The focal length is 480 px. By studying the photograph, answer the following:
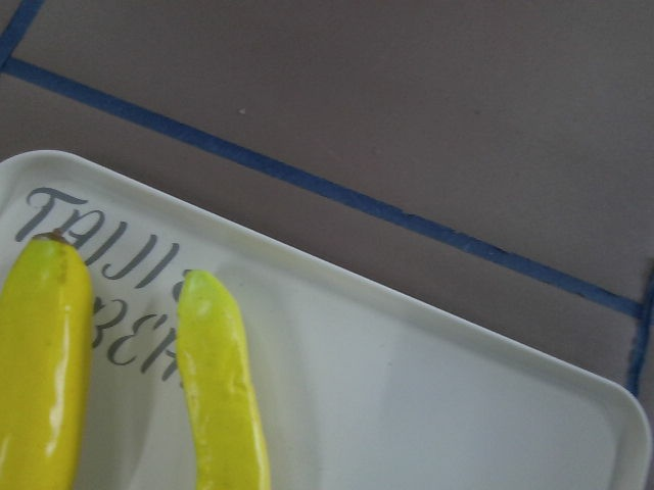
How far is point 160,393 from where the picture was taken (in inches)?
9.09

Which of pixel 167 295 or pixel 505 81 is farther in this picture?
pixel 505 81

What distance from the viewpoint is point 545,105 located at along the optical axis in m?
0.301

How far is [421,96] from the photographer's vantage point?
28.7 cm

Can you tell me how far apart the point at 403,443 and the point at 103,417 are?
14.8cm

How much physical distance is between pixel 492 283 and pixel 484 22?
16.8 cm

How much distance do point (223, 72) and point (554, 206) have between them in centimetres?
21.1

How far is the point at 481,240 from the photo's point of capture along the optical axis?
277 mm

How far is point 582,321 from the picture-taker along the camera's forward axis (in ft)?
0.916

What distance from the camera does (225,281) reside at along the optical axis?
0.245m

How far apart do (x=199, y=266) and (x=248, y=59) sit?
0.402 feet

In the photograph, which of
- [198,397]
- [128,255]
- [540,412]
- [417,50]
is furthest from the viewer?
[417,50]

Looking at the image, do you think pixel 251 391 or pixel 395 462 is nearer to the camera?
pixel 251 391

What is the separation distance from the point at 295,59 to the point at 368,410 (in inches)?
7.90

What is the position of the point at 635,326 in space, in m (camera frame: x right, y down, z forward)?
(0.185, 0.047, 0.285)

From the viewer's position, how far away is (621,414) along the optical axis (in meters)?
0.266

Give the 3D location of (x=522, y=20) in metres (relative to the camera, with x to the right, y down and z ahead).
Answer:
(0.128, -0.149, 0.310)

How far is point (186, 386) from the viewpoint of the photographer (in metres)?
0.211

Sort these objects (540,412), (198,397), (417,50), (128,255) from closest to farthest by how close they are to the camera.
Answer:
(198,397) → (128,255) → (540,412) → (417,50)

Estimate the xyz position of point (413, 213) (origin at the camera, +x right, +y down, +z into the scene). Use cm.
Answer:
(4.9, -1.9, 27.2)

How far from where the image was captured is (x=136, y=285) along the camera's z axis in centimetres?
23.7

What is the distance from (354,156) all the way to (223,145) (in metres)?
0.073

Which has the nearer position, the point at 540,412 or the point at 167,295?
the point at 167,295
